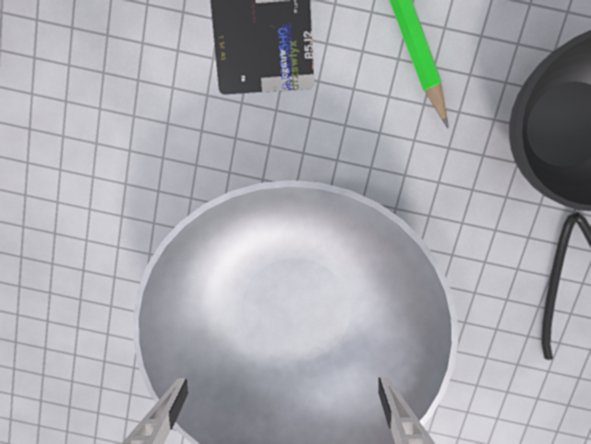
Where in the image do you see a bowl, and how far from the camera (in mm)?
(294, 317), 237 mm

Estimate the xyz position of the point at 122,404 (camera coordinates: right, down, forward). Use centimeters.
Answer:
(-11.8, 12.4, 25.9)

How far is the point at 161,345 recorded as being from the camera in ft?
0.71

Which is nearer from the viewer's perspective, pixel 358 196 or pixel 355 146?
pixel 358 196

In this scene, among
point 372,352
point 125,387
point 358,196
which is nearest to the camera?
point 358,196

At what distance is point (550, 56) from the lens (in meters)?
0.17

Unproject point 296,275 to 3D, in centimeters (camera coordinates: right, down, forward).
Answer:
(0.1, 3.2, 23.1)

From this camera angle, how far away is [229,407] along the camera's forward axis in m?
0.23

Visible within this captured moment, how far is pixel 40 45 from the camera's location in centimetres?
21.5

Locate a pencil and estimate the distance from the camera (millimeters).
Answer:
(420, 54), 198 millimeters

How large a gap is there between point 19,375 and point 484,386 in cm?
30.8

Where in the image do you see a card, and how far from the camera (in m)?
(262, 45), 0.209 m

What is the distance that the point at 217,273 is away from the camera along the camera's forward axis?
9.01 inches

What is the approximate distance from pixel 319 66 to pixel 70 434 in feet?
0.96

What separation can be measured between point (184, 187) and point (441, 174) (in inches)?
5.94

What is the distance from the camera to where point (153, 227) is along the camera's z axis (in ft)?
0.77

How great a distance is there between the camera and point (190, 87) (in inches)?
8.50

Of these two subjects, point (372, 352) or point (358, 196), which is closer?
point (358, 196)

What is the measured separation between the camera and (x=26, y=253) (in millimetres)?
240

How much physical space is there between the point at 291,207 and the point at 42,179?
0.500 ft
